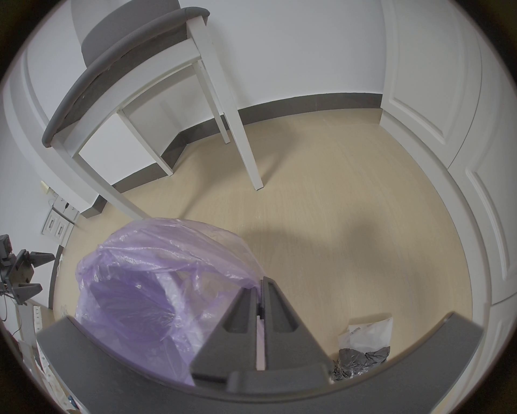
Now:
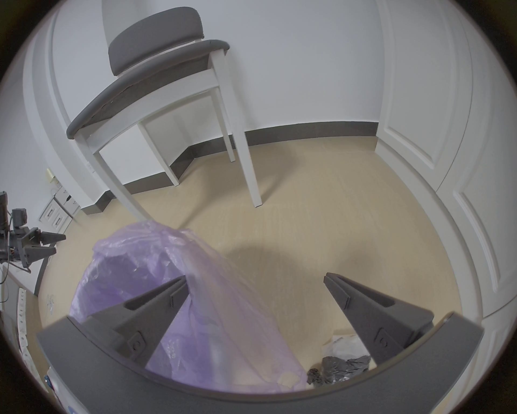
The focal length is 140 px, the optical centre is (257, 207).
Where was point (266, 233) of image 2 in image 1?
[271, 218]
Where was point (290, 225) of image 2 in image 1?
[296, 207]
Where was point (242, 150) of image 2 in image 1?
[236, 130]
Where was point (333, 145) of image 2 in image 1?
[334, 118]
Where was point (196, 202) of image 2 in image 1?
[192, 190]
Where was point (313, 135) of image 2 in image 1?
[312, 109]
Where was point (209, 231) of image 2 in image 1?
[209, 221]
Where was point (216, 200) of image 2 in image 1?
[214, 187]
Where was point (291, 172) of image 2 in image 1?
[292, 150]
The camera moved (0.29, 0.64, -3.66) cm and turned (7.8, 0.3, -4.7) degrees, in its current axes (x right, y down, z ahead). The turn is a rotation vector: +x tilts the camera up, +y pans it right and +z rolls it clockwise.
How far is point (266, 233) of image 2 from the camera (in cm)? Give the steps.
Same point in image 1: (271, 218)
Lens distortion: small
Corrected for the turn = (271, 218) rotated by (-7.8, -0.3, 4.7) degrees = (269, 239)
Disparity in y = 239 - 233 = 6 px, too small to triangulate
Estimated depth ≈ 38.6 cm
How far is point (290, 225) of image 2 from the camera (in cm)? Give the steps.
Same point in image 1: (296, 207)
Lens distortion: small
Corrected for the turn = (296, 207) rotated by (-7.8, -0.3, 4.7) degrees = (295, 229)
Disparity in x = 295 - 290 = 5 px, too small to triangulate
Estimated depth ≈ 38.7 cm
